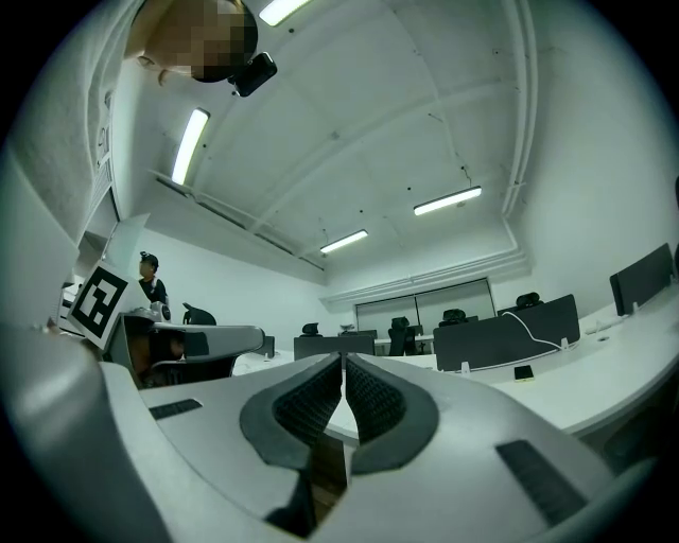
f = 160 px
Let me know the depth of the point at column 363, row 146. Close to 188cm.
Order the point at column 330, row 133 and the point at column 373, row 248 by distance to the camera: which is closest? the point at column 330, row 133
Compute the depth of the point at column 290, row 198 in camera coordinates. That's 268cm.
